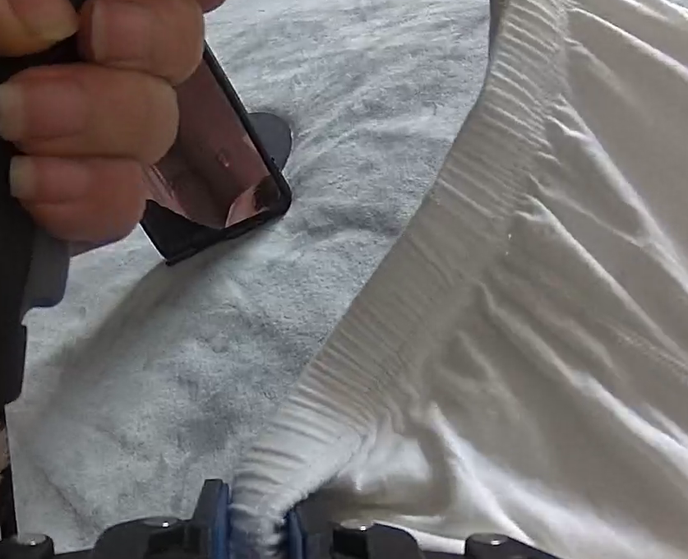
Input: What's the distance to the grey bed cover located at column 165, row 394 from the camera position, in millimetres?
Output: 236 mm.
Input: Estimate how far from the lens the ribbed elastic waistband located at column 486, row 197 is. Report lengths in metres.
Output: 0.191 m.
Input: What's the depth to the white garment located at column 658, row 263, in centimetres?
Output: 15.6 cm.
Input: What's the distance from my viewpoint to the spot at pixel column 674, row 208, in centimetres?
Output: 16.3 cm.
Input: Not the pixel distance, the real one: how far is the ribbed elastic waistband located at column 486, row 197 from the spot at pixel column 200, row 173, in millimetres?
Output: 131 mm.
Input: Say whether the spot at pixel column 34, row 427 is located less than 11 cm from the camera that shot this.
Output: No.
